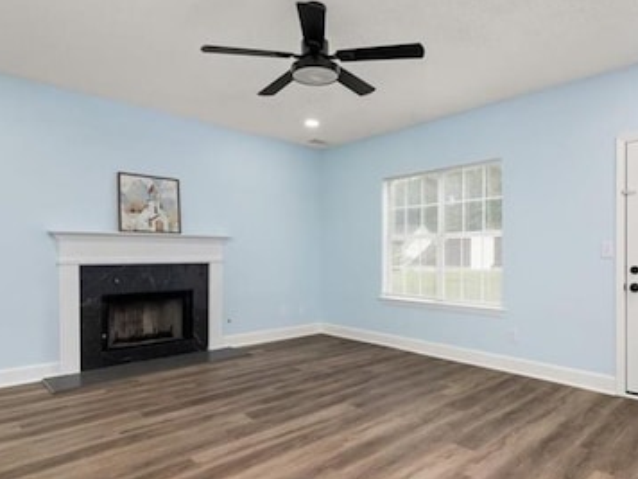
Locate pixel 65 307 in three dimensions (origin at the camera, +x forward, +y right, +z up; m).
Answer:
(4.33, -2.47, -0.70)

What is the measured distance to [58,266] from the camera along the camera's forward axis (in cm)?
435

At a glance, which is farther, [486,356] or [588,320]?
[486,356]

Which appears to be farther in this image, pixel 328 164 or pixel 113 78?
pixel 328 164

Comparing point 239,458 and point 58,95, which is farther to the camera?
point 58,95

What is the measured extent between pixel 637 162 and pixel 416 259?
254 centimetres

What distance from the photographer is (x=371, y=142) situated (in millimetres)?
5947

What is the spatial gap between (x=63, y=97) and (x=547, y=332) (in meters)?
5.23

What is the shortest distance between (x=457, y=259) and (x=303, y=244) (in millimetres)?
2369

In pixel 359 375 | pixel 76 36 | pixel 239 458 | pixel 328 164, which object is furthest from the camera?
pixel 328 164

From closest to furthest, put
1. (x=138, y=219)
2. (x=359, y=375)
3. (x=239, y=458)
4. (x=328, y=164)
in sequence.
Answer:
(x=239, y=458), (x=359, y=375), (x=138, y=219), (x=328, y=164)

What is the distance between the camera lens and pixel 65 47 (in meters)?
3.67

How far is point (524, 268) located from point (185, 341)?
387 centimetres

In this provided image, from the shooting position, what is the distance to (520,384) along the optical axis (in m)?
3.74

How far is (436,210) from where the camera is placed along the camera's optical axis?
5254 mm

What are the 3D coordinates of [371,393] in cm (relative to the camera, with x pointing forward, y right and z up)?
(358, 47, -136)

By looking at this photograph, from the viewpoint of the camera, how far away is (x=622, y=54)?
3.45 m

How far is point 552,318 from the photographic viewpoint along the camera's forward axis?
3928 mm

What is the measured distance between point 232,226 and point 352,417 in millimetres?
3314

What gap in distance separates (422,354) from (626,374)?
213 cm

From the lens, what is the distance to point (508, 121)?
14.6 feet

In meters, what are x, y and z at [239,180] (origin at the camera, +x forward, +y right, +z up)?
(5.80, -1.01, 0.72)

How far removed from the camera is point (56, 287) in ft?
14.2
